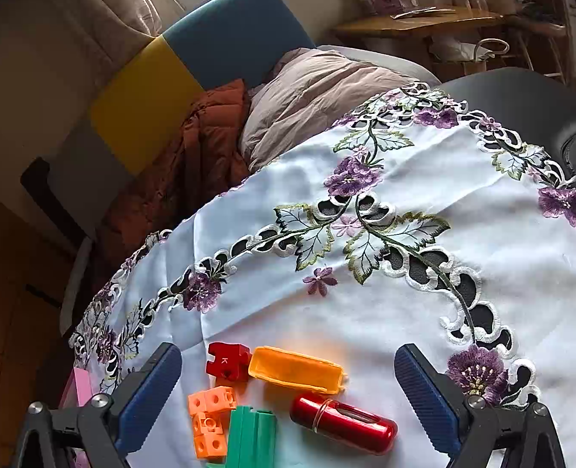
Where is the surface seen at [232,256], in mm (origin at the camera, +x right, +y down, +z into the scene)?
(-63, 24, 294)

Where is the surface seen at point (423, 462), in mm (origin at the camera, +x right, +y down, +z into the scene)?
(86, 137, 99)

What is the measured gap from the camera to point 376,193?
0.249m

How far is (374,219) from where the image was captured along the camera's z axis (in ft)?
0.765

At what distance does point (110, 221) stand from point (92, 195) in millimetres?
257

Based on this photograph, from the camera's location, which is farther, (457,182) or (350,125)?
(350,125)

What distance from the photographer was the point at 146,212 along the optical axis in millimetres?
606

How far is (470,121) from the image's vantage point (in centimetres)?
24.5

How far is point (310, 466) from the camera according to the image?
0.422ft

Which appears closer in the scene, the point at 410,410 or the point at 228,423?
the point at 410,410

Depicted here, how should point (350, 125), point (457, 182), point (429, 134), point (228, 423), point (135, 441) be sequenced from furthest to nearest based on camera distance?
point (350, 125), point (429, 134), point (457, 182), point (228, 423), point (135, 441)

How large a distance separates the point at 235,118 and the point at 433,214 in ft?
1.646

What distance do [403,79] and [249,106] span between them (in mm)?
382

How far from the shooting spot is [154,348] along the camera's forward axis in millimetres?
263

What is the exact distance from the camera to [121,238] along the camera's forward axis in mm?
599

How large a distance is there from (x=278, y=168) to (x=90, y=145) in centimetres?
82.4

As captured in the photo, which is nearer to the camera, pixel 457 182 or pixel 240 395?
pixel 240 395

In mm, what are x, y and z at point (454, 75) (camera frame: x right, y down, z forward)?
(536, -546, 619)

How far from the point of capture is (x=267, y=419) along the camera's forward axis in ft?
0.487

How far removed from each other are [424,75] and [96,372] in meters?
0.783

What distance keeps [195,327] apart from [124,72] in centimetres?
86.7

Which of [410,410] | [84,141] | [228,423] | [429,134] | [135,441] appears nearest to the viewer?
[135,441]

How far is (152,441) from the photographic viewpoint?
187 mm
